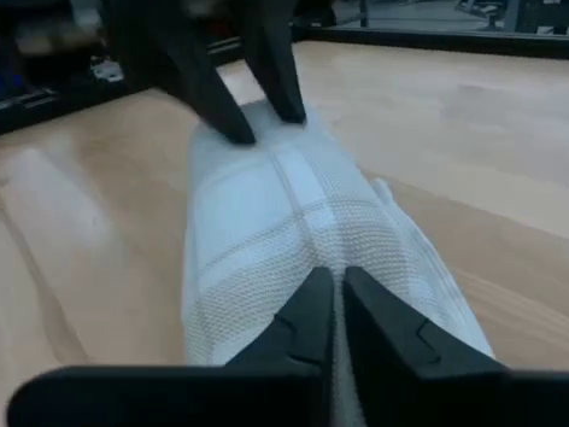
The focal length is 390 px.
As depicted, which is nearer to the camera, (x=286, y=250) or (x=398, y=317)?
(x=398, y=317)

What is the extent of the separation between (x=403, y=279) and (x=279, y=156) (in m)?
0.072

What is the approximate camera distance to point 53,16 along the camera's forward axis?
0.620 feet

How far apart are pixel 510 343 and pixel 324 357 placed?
87mm

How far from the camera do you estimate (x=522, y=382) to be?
34mm

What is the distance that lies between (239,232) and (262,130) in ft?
0.217

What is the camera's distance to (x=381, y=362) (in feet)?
0.235

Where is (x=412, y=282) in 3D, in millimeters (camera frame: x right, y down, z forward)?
(37, 20, 110)

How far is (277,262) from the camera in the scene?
11.3 cm

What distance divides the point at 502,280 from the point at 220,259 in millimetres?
100

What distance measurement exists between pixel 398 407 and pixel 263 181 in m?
0.096

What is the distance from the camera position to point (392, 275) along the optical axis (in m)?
0.109

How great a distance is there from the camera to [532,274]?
138 millimetres

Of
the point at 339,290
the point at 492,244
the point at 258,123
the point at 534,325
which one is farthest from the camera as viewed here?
the point at 258,123

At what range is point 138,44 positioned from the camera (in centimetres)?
17.4

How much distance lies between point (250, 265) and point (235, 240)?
13 mm

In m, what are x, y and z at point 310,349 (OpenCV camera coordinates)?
(0.004, 0.022, 0.064)

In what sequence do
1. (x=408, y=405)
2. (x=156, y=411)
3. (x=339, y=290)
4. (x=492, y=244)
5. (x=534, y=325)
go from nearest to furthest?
1. (x=156, y=411)
2. (x=408, y=405)
3. (x=339, y=290)
4. (x=534, y=325)
5. (x=492, y=244)

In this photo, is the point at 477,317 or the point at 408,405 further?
the point at 477,317

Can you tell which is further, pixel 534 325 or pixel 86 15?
pixel 86 15

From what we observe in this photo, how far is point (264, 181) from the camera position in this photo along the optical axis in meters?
0.144

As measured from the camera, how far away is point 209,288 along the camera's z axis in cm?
11.5

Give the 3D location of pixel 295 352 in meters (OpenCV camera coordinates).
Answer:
(0.002, 0.022, 0.062)
